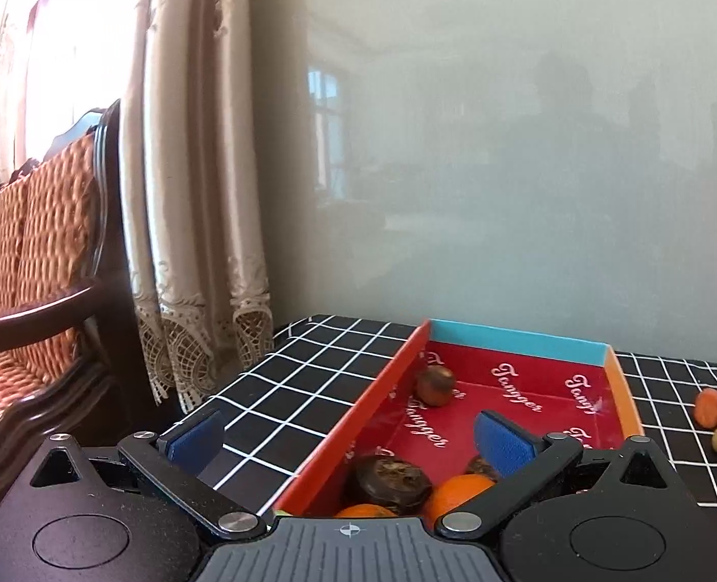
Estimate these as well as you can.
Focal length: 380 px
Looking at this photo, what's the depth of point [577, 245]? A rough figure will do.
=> Roughly 410 mm
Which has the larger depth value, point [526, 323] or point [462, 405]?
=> Point [526, 323]
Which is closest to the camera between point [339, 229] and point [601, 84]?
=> Point [601, 84]
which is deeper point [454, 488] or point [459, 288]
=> Point [459, 288]
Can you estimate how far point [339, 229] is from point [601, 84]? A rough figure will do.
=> Roughly 411 mm
